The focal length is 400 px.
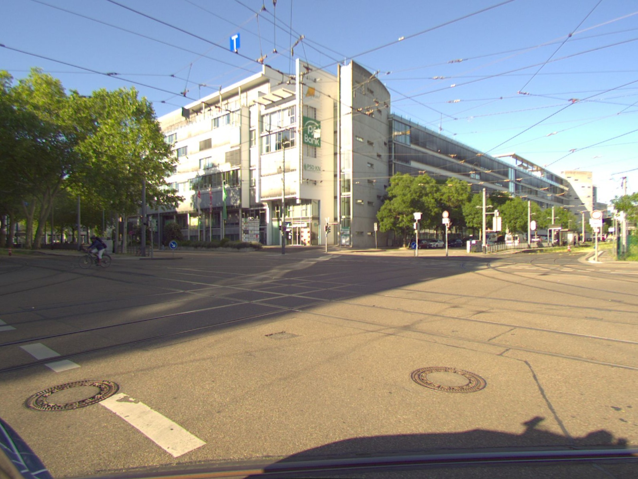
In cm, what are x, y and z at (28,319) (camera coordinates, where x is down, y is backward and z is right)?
(143, -744, -538)

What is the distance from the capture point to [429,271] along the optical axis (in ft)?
57.7

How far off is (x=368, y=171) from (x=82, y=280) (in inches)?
1864

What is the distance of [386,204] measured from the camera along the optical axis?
56.9 m

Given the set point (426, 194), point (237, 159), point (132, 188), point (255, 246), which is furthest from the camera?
point (237, 159)

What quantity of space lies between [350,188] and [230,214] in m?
24.7

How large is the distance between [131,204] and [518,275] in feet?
106

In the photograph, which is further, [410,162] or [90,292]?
[410,162]

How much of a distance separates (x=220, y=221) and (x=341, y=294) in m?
61.0

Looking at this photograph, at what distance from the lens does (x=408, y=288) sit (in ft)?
37.4

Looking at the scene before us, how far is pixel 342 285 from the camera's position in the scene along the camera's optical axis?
12504 mm

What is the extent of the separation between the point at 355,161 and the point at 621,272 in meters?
41.0

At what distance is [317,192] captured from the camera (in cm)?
5657

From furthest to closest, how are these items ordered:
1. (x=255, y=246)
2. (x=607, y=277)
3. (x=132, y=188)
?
(x=255, y=246) > (x=132, y=188) > (x=607, y=277)

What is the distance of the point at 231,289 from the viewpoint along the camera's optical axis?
11.6 meters

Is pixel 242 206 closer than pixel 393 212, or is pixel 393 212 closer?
pixel 393 212

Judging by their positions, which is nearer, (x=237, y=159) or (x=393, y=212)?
(x=393, y=212)

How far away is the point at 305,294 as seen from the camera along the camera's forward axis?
33.8ft

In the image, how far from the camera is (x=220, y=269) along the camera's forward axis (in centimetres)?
1939

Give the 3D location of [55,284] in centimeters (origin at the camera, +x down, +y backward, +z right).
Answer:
(141, -1298, -853)

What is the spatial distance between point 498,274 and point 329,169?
44587 mm

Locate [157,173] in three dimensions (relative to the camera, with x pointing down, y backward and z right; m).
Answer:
(-6.08, -38.06, -15.38)

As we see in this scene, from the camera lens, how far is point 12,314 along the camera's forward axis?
773cm
